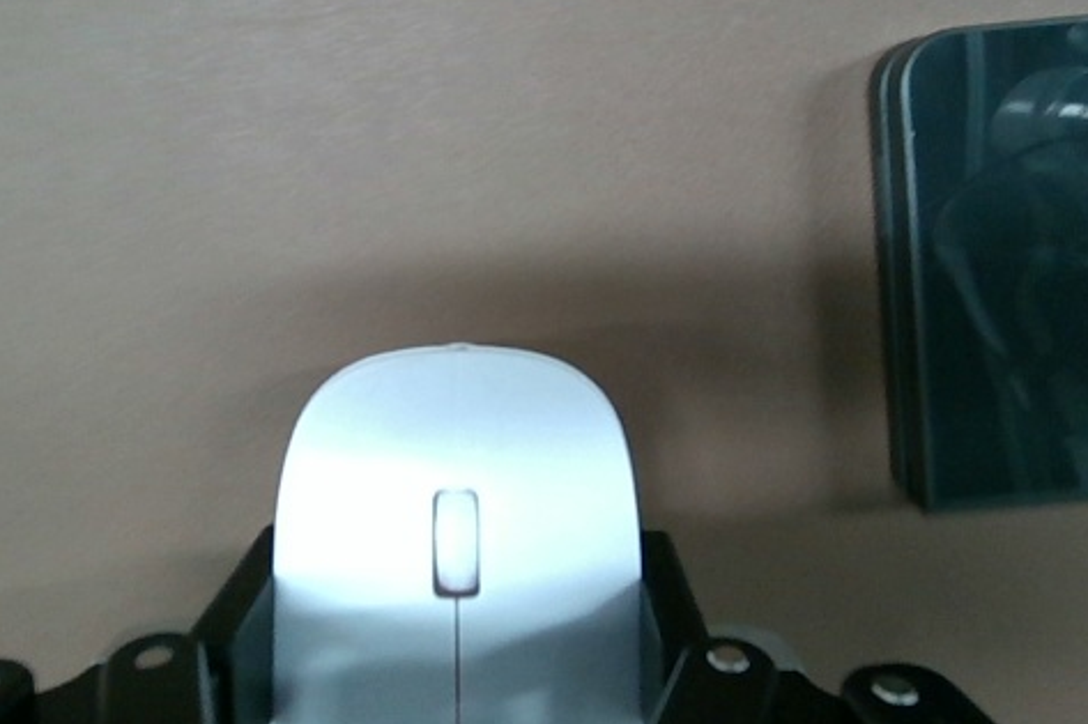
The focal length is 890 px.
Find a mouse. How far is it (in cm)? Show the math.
Position in the image: (458, 525)
Opposite edges: (274, 561), (640, 561)
Span in the image = 640 - 274 = 366 px
True span ~ 5.6 cm
Distance = focal length * true span / span in the image = 890 * 5.6 / 366 = 13.6 cm
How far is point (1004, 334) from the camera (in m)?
0.159
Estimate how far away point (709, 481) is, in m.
0.172
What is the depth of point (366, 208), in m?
0.167
